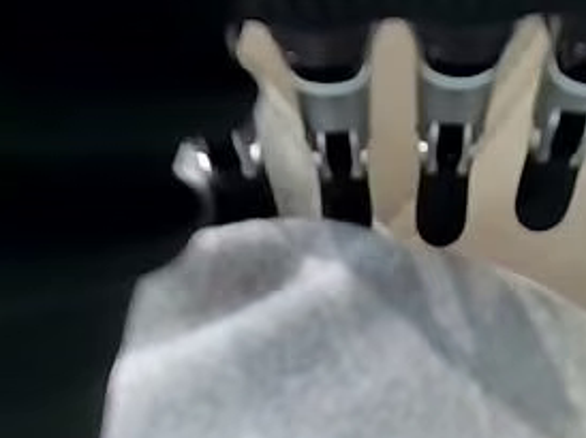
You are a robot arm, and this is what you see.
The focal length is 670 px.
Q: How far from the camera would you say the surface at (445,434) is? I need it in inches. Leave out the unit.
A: 4.7
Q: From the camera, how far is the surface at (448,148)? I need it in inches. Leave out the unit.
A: 6.2
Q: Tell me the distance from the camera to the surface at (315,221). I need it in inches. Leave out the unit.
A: 6.5
